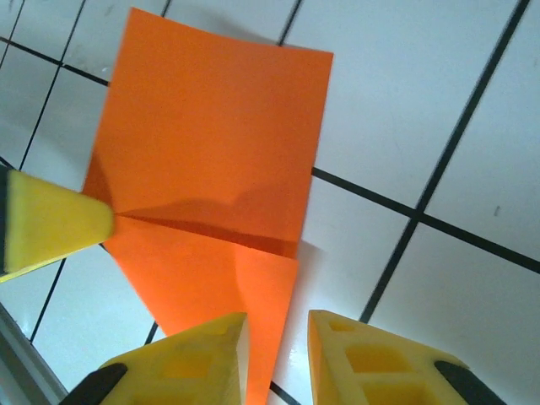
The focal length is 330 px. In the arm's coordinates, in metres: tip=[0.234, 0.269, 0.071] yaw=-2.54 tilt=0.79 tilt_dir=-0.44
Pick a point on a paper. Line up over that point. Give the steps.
Paper: pixel (212, 143)
Going straight down, the gripper lands at: (340, 307)
Gap right in the picture ≈ -0.062 m
Gap up in the picture ≈ 0.085 m
Picture right, in the arm's axes = (cos(yaw), sin(yaw)) = (cos(-2.54), sin(-2.54)) = (-0.824, -0.566)
Picture up, in the arm's axes = (-sin(yaw), cos(yaw)) = (0.566, -0.824)
Move = gap right * picture right + gap up * picture up = -0.062 * (-0.824, -0.566) + 0.085 * (0.566, -0.824) = (0.099, -0.035) m
Goal = tip + move = (0.234, 0.269) + (0.099, -0.035) = (0.333, 0.234) m
Distance to move = sqrt(0.099^2 + (-0.035)^2) = 0.105 m
Lined up before the move (within 0.02 m)? 0.105 >= 0.02, so no
